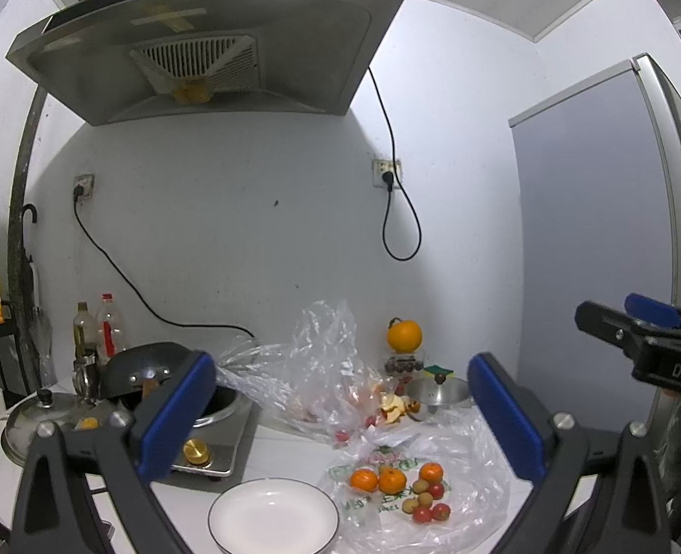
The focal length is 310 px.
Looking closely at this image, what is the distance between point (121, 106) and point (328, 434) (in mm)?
1102

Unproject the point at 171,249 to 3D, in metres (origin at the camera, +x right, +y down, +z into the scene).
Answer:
(-0.491, -0.078, 0.793)

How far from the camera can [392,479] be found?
0.40 metres

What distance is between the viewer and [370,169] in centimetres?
89.7

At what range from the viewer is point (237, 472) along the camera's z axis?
44.3cm

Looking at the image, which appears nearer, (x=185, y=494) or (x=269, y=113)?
(x=185, y=494)

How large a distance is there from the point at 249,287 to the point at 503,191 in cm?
94.8

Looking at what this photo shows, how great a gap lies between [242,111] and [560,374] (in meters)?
1.19

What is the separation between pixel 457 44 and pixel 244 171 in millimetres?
1037

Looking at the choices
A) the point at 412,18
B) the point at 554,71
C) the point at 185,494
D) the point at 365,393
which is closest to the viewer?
the point at 185,494

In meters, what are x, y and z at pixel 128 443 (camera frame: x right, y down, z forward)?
(-0.060, 0.048, 0.062)

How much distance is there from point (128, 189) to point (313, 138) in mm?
604

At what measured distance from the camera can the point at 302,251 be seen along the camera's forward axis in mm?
867

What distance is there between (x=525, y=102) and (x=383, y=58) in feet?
2.28

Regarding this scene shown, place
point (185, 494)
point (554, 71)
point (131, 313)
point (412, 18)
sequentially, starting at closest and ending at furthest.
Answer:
point (185, 494) < point (131, 313) < point (412, 18) < point (554, 71)

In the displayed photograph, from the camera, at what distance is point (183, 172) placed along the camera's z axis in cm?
79.0

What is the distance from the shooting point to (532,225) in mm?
730

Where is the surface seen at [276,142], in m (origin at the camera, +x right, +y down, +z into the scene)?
(-0.191, -0.400, 0.840)

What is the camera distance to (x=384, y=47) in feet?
2.93

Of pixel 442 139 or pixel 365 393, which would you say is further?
pixel 442 139

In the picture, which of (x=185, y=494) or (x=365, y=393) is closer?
(x=185, y=494)

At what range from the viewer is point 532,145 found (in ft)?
2.23

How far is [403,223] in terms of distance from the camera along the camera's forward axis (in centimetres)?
92.1
